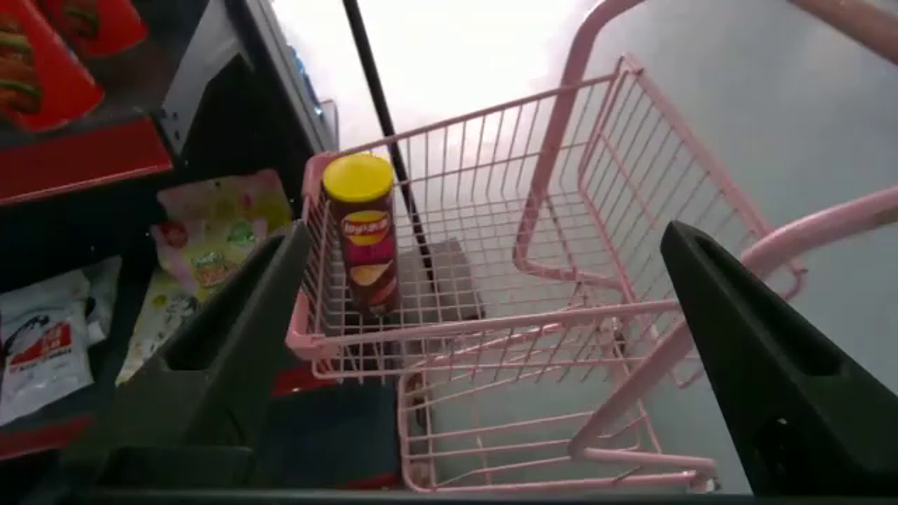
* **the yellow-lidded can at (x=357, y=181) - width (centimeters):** 5.7
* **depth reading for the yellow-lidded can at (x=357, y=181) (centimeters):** 45.3
